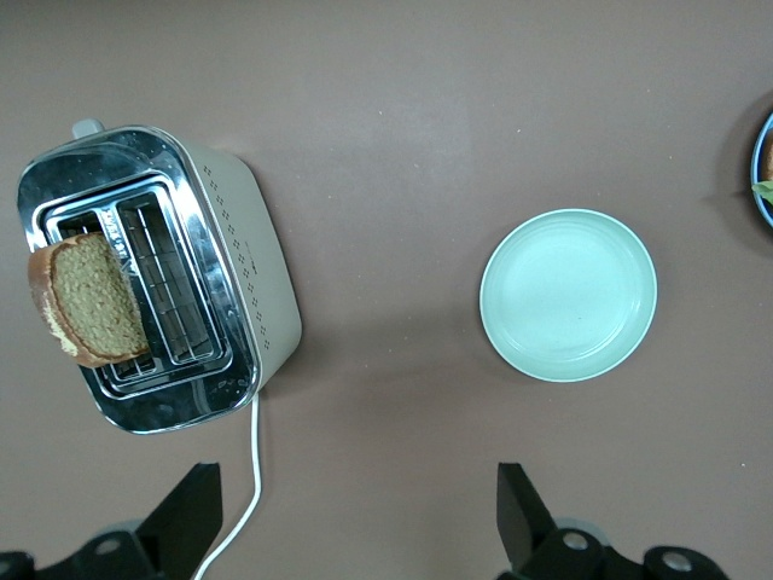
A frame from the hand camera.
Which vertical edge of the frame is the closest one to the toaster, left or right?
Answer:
left
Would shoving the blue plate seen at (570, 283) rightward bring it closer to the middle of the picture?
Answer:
no
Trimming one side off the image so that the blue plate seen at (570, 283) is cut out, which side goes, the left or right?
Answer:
right
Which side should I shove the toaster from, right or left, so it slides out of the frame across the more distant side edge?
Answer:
left
